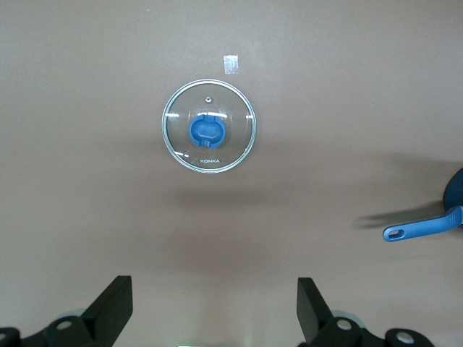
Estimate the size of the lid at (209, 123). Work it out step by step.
True span ~ 16.9 cm
Edges: (209, 79), (209, 172)
Span in the image = 172 - 79 = 93 px
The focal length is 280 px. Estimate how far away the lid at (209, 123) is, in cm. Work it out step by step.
Depth = focal length * true span / span in the image = 280 * 16.9 / 93 = 50.9 cm
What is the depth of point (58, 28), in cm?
45.9
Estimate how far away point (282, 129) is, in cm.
52.3
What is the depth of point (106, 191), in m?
0.549
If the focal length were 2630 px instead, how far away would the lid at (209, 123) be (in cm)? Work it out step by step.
Depth = focal length * true span / span in the image = 2630 * 16.9 / 93 = 477.9 cm
